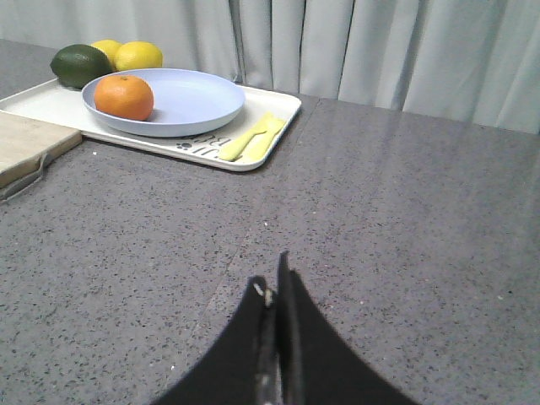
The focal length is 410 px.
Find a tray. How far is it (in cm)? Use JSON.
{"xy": [49, 103], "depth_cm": 59.9}
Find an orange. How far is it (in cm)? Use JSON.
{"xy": [124, 96], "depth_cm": 51.8}
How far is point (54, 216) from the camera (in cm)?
39.1
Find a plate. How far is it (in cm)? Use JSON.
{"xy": [196, 101], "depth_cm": 66.3}
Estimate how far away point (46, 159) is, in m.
0.459
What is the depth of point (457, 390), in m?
0.277
